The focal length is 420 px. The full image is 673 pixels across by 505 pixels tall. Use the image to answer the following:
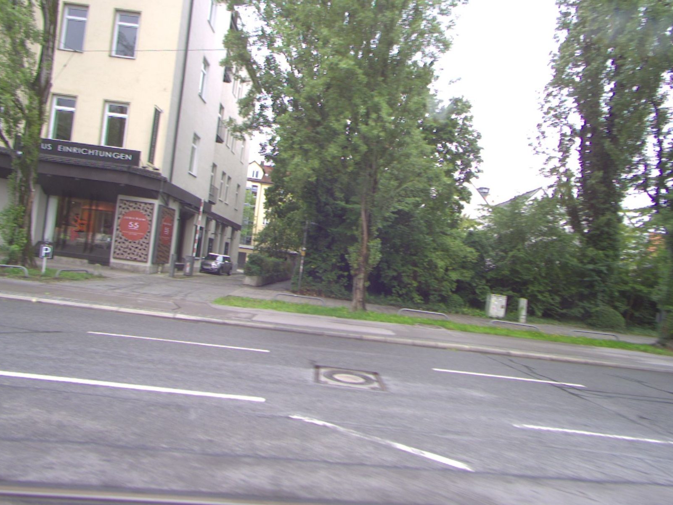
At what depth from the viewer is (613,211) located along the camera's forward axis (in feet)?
67.3

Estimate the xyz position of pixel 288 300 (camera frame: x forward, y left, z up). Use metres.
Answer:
(16.98, 1.96, -1.89)

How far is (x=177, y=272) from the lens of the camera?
23.5m

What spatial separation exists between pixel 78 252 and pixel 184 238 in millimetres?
6274

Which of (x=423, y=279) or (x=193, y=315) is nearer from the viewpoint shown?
(x=193, y=315)

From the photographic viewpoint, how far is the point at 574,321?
68.6 feet

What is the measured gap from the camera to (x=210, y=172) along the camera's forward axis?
27345mm

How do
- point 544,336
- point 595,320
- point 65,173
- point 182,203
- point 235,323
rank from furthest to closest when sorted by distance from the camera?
point 182,203 > point 595,320 > point 65,173 > point 544,336 > point 235,323

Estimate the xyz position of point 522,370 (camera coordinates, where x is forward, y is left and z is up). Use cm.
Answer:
(861, -388, -236)

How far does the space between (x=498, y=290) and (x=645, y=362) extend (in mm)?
9624

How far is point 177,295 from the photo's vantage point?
14.0 m

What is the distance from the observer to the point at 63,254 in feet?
65.5

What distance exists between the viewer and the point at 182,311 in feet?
35.1

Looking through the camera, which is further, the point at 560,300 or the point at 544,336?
the point at 560,300

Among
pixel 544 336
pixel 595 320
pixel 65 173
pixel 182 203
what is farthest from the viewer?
pixel 182 203

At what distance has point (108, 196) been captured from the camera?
20.2m

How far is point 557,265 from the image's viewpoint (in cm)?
2104

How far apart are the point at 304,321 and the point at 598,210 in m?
17.2

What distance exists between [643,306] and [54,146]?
3016 cm

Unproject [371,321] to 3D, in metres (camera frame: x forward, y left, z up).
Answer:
(13.19, -1.12, -2.13)

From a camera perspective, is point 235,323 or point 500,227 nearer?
point 235,323

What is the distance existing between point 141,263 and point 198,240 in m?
3.58

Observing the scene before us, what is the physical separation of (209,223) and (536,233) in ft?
74.5
